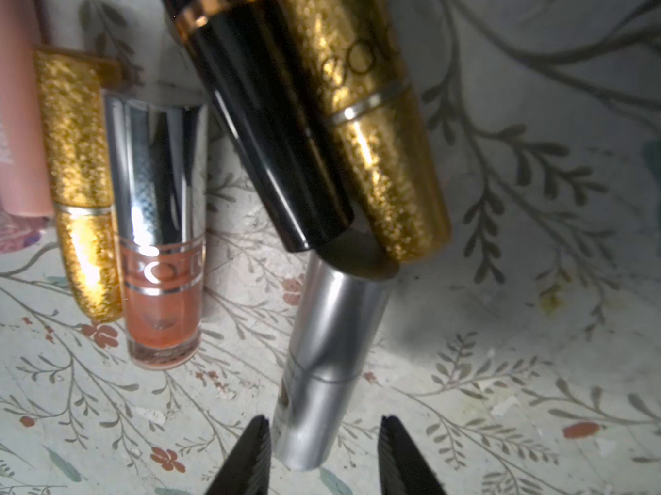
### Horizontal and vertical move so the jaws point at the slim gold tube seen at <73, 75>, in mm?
58 millimeters left / 88 millimeters up

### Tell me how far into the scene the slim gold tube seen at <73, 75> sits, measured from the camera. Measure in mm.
73 millimeters

